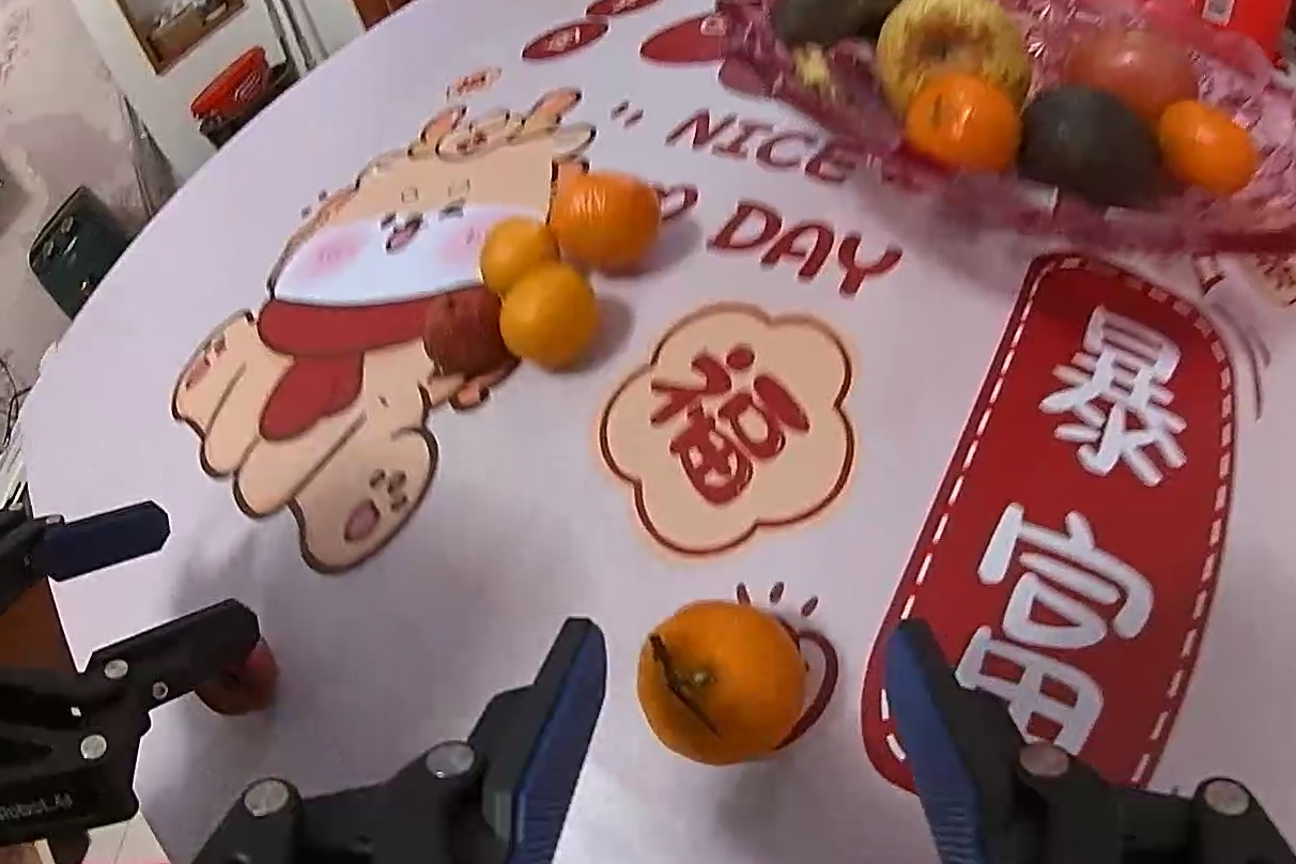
**Suppose something hits the orange at 721,674 on the side next to the yellowish fruit at 519,245. Does the orange at 721,674 move left or right in the image? Return JSON.**
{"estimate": "right"}

**To line the yellowish fruit at 519,245 up horizontally with the orange at 721,674 in the image, which way should it slide, left or right? Return JSON.**
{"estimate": "right"}

